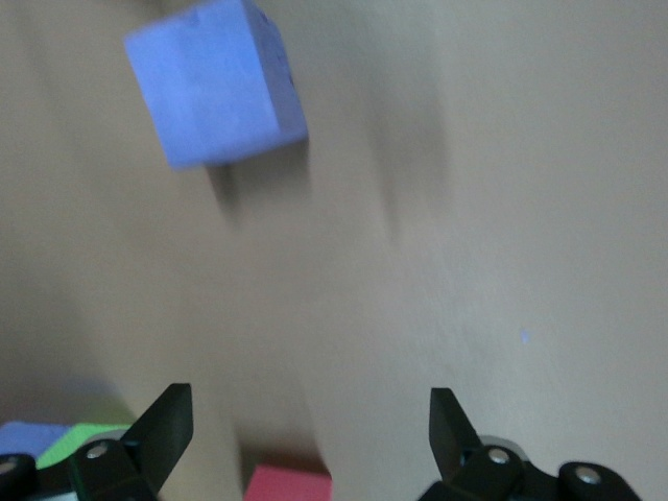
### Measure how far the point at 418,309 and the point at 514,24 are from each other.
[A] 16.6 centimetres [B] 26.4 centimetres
[A] 16.6 centimetres

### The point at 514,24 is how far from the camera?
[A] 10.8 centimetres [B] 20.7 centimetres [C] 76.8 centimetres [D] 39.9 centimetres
[B] 20.7 centimetres

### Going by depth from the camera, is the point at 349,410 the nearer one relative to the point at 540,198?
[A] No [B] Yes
[A] No

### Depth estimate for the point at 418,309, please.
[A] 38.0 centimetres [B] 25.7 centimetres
[B] 25.7 centimetres

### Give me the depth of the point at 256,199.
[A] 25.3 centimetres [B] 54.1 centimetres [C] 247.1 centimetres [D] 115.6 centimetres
[A] 25.3 centimetres

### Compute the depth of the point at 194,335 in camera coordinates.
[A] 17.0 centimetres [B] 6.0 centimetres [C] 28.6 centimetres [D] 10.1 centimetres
[C] 28.6 centimetres

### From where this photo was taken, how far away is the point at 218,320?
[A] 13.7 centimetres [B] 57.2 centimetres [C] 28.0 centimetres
[C] 28.0 centimetres

